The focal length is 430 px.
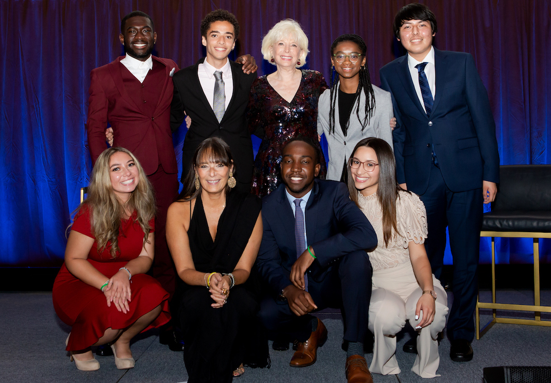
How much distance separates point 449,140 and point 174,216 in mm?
1540

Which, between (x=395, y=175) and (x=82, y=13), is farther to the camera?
(x=82, y=13)

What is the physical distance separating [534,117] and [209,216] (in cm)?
388

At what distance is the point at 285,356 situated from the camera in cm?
234

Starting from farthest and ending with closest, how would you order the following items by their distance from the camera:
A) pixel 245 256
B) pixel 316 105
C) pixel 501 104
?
pixel 501 104
pixel 316 105
pixel 245 256

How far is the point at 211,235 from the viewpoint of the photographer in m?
2.25

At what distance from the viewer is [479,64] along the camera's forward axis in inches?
177

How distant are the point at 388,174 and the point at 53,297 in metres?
1.91

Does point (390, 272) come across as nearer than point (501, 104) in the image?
Yes

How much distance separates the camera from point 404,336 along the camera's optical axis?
8.70 ft

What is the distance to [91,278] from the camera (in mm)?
2195

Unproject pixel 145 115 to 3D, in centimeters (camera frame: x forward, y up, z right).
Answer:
(267, 48, -81)

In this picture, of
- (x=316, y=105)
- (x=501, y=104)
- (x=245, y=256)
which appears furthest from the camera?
(x=501, y=104)

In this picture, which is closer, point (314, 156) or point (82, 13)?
point (314, 156)

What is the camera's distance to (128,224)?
93.7 inches

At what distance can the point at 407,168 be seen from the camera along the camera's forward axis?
249 centimetres

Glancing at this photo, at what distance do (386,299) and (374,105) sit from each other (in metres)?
1.11

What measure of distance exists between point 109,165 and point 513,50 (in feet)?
13.8

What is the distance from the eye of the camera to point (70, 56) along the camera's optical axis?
466 cm

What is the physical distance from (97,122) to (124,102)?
0.21 metres

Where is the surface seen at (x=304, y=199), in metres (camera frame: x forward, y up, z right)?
(2.24, -0.04, 0.15)

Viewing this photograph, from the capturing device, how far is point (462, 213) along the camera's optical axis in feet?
7.74

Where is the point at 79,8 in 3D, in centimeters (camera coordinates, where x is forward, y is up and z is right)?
(462, 198, -211)
